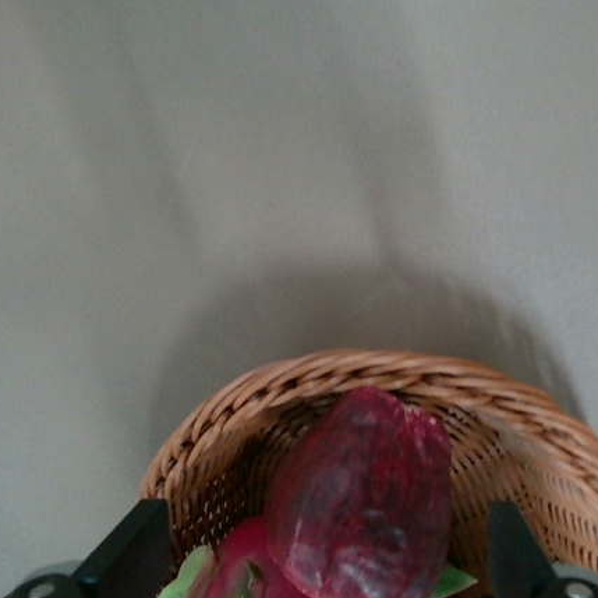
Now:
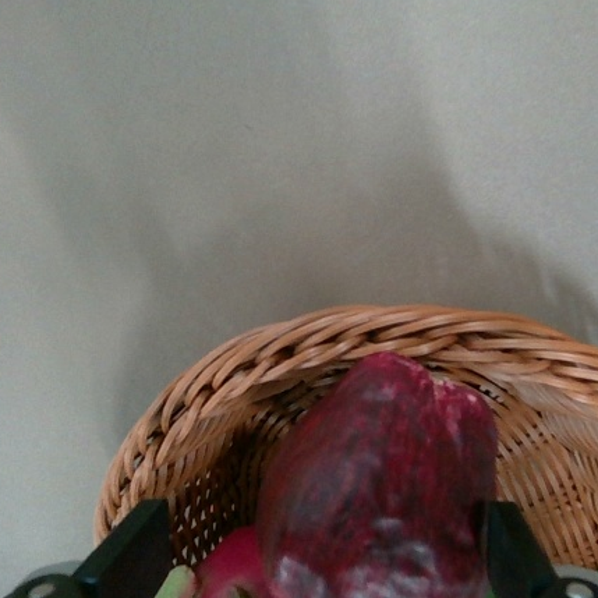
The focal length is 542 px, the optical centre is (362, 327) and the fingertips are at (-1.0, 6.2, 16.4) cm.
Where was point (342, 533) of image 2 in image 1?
[341, 521]
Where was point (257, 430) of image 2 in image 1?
[264, 440]
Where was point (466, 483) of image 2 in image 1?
[429, 483]
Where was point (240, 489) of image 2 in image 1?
[249, 489]
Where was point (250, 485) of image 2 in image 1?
[257, 486]
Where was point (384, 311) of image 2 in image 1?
[367, 355]
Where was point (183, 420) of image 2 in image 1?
[209, 433]
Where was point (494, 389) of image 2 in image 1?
[459, 412]
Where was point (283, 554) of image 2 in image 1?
[293, 538]
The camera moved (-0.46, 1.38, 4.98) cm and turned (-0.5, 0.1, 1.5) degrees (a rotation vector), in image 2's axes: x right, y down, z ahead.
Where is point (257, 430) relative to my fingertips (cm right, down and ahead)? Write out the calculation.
Same point in image 1: (264, 440)
Lens distortion: small
Corrected for the turn = (264, 440) rotated by (0.5, -0.1, -1.5) degrees = (266, 438)
Disparity in x = 266 − 257 = 9 px, too small to triangulate
Depth by eye ≈ 22.8 cm
Right of the camera = (x − centre x) × depth / focal length = (257 − 362) × 22.8 / 542 = -4.4 cm
Down from the camera = (y − centre y) × depth / focal length = (430 − 327) × 22.8 / 542 = 4.3 cm
From the fingertips = (right, down, depth) − fingertips = (-4.4, 4.3, 22.8) − (-1.0, 6.2, 16.4) = (-3.4, -1.9, 6.4) cm
Is that point where the fingertips would close? no
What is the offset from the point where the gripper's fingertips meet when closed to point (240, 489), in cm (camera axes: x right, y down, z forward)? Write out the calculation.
Same point in image 1: (249, 489)
Lens distortion: small
Corrected for the turn = (249, 489) rotated by (0.5, -0.1, -1.5) degrees = (253, 487)
Disparity in x = 253 − 240 = 13 px
Pixels from centre = 253 − 362 = -109 px
Depth = (focal length × move right − pixels from centre × move ahead) / disparity = (542 × (-0.46) − (-109) × 4.98) / 13 = (-249.32 − (-542.82)) / 13 = 293.5 / 13 = 22.6 cm
Right of the camera = (x − centre x) × depth / focal length = (240 − 362) × 22.6 / 542 = -5.1 cm
Down from the camera = (y − centre y) × depth / focal length = (489 − 327) × 22.6 / 542 = 6.8 cm
From the fingertips = (right, down, depth) − fingertips = (-5.1, 6.8, 22.6) − (-1.0, 6.2, 16.4) = (-4.1, 0.6, 6.2) cm
Is that point where the fingertips would close? no
